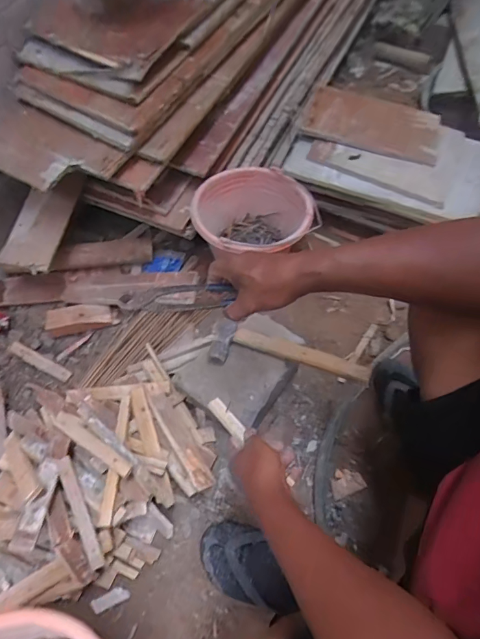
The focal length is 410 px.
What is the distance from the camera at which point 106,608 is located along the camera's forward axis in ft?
2.076

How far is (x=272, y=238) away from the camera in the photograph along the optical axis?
0.978 metres

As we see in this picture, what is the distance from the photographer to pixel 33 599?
1.947ft

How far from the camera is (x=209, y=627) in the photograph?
0.641 metres

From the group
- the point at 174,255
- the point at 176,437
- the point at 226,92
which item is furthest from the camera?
the point at 174,255

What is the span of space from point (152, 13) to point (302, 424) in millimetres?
879

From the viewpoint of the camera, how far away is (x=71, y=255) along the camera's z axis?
0.982 metres

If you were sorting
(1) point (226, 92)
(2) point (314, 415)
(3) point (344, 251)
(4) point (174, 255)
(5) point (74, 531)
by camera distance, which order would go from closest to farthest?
(3) point (344, 251) < (5) point (74, 531) < (2) point (314, 415) < (1) point (226, 92) < (4) point (174, 255)

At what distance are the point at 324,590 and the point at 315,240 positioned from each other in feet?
2.751

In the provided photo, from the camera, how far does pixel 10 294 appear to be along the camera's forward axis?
0.962 meters

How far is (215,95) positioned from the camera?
910 millimetres

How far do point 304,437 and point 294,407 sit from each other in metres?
0.063

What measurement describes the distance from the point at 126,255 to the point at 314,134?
518 mm

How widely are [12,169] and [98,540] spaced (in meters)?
0.684

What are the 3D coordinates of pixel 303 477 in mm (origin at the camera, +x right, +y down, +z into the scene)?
(120, 297, 765)

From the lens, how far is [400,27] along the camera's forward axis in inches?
62.33

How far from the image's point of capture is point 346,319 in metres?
0.900

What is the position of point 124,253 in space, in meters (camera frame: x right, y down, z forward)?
(-0.272, -0.155, 0.954)

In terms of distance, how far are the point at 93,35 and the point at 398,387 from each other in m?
0.905

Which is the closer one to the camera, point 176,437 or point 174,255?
point 176,437

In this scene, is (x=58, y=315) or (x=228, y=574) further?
(x=58, y=315)

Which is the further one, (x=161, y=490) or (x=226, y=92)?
(x=226, y=92)

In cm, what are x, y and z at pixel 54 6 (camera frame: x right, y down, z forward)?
(-39.1, -66.1, 85.8)
